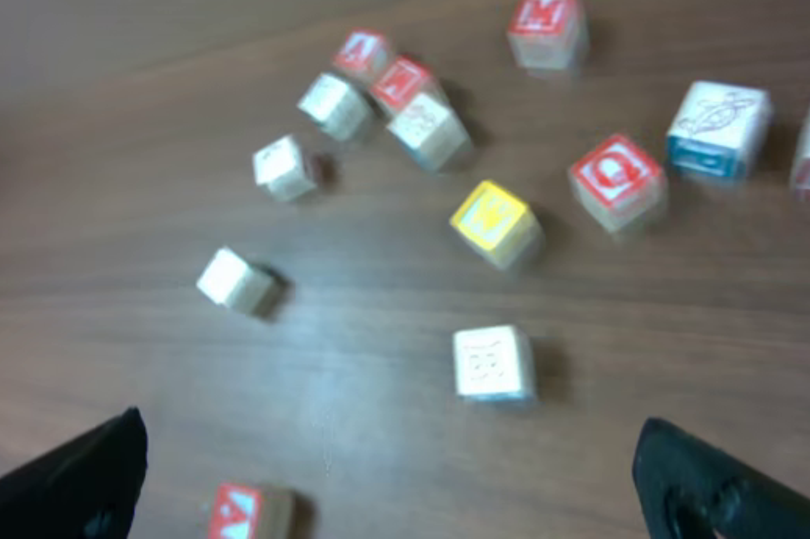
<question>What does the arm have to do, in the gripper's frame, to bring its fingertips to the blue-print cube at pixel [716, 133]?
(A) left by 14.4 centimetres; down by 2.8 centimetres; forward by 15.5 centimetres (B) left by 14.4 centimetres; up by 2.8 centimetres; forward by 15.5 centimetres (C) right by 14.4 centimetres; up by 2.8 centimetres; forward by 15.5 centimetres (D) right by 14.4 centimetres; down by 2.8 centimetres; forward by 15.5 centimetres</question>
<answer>C</answer>
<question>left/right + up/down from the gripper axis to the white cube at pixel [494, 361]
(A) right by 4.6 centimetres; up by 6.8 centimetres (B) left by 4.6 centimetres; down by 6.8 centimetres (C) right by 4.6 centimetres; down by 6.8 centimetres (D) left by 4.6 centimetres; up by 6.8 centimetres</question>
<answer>C</answer>
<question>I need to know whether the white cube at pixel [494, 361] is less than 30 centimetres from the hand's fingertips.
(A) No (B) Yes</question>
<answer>B</answer>
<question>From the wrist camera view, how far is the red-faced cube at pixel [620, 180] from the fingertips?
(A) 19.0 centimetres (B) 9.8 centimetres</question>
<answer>A</answer>
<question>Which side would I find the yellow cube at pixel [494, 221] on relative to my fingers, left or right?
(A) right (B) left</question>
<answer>A</answer>
